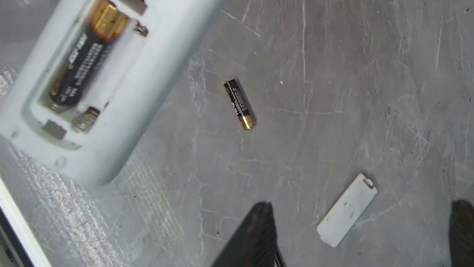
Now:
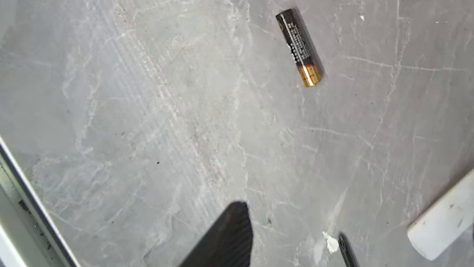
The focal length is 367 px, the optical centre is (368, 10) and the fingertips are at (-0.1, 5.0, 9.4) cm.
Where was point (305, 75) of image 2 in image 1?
[244, 122]
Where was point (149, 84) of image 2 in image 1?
[130, 138]
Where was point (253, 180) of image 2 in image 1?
[206, 202]
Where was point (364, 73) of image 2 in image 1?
[283, 118]
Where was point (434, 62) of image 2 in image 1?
[329, 108]
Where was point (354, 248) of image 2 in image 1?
[280, 246]
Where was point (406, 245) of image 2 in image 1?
[316, 239]
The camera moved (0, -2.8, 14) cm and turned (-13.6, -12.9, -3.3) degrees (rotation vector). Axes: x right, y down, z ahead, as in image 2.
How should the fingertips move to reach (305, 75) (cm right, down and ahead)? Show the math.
Same point in image 1: (244, 122)
Lens distortion: small, but non-square pixels can throw off triangulation
Depth ~ 21.0 cm
Right of the camera ~ -3.6 cm
Down from the camera ~ 3.5 cm
From the fingertips = (right, down, depth) - fingertips = (-3.6, 3.5, 21.0) - (-0.1, 5.0, 9.4) = (-3.5, -1.5, 11.6) cm
Between the fingers? no
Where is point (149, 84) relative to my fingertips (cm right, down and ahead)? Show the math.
Same point in image 1: (130, 138)
Lens distortion: small
Corrected for the turn = (130, 138) rotated by (13.6, 12.9, 3.3) degrees = (238, 28)
Shift in x = 238 - 149 = 89 px
Pixels from centre = 238 - 368 = -130 px
Depth = (focal length * move right - pixels from centre * move ahead) / shift = (367 * 0 - (-130) * 14) / 89 = (0 - (-1820)) / 89 = 1820 / 89 = 20.4 cm
Right of the camera ~ -12.2 cm
Down from the camera ~ 3.8 cm
From the fingertips = (right, down, depth) - fingertips = (-12.2, 3.8, 20.4) - (-0.1, 5.0, 9.4) = (-12.1, -1.2, 11.0) cm
Between the fingers? no
